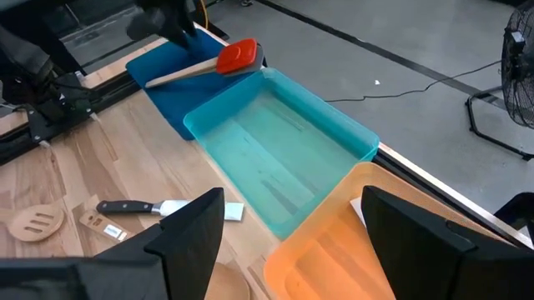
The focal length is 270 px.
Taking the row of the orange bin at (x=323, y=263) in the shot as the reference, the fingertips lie above it.
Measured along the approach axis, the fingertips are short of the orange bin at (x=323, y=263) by 16.7 centimeters.
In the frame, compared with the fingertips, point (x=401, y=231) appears lower.
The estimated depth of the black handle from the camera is 41.5 centimeters.
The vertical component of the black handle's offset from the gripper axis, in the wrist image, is 17.1 centimeters down.
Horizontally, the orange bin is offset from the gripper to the right.
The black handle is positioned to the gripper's left.
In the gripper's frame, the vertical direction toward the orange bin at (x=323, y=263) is down.
